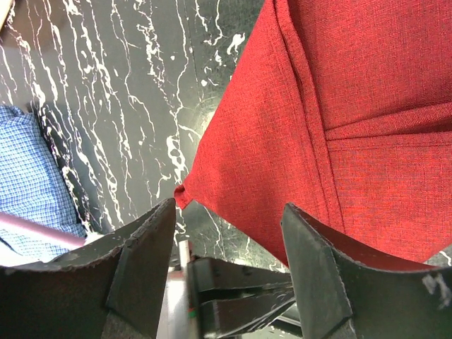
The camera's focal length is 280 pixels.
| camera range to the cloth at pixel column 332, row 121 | 230 mm |
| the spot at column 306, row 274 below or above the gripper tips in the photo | below |
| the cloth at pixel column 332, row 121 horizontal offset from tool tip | 88 mm to the right |
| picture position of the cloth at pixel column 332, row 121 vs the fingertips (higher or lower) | higher |
